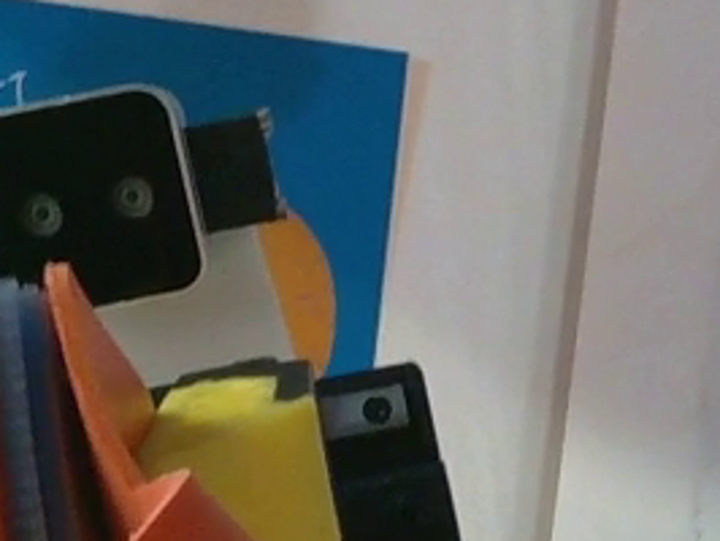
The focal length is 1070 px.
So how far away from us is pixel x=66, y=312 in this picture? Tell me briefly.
Around 11.2 centimeters.

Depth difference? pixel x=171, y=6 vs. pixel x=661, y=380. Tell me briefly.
Close to 14.4 centimeters.

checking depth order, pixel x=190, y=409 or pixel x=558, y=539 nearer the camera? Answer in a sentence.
Pixel x=190, y=409 is closer.

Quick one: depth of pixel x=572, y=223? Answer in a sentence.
It's 78.1 centimeters away.

